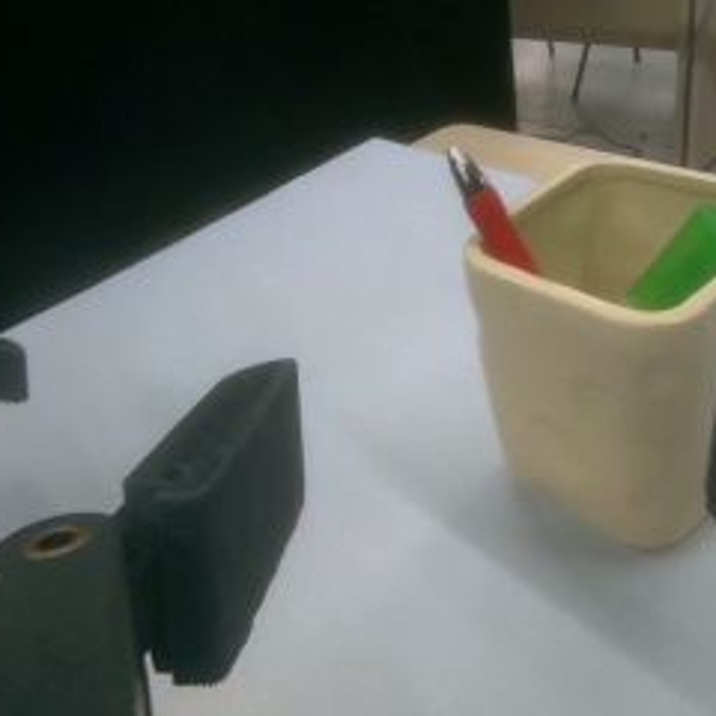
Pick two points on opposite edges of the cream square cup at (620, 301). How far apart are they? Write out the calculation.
Real size ~ 13.2 cm
Edges: (584, 520), (643, 166)
Size in the image = sqrt((643 - 584)**2 + (520 - 166)**2) = 359 px
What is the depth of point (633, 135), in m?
2.127
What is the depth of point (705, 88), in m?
1.733
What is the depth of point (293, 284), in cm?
43.0
